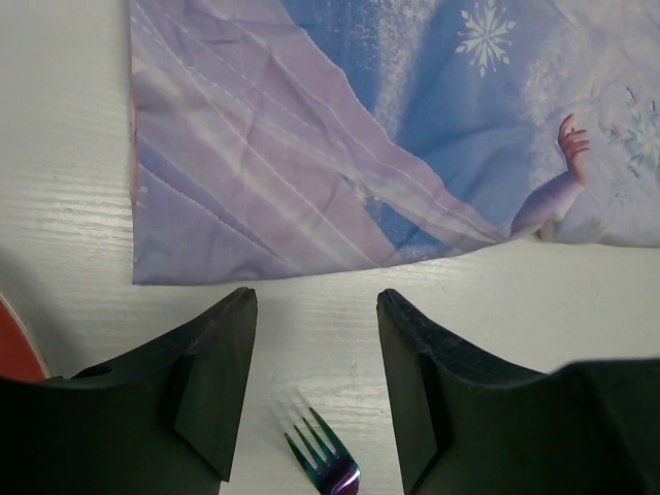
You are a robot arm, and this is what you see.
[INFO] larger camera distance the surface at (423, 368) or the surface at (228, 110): The surface at (228, 110)
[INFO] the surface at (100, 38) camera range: 18.7 centimetres
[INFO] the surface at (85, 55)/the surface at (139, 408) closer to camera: The surface at (139, 408)
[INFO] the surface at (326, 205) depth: 21.1 centimetres
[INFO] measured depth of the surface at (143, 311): 18.3 centimetres
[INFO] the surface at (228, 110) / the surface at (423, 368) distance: 16.4 centimetres
